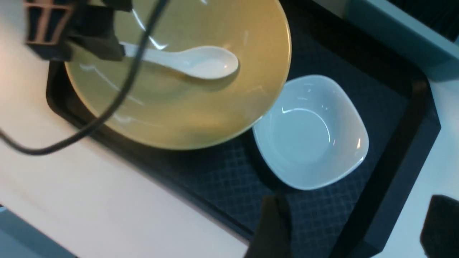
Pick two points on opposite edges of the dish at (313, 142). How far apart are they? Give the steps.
Actual size: about 12.9 cm
Opposite edges: (265, 160), (353, 106)
Size in the image = sqrt((353 - 265)^2 + (160 - 106)^2) = 103 px
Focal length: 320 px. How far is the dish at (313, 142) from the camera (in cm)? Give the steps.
Distance from the camera = focal length * actual size / size in the image = 320 * 12.9 / 103 = 40.1 cm
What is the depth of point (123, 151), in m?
0.376
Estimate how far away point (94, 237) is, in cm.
35.4
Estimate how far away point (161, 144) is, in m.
0.298
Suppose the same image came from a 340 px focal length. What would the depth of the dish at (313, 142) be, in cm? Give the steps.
Distance from the camera = focal length * actual size / size in the image = 340 * 12.9 / 103 = 42.6 cm
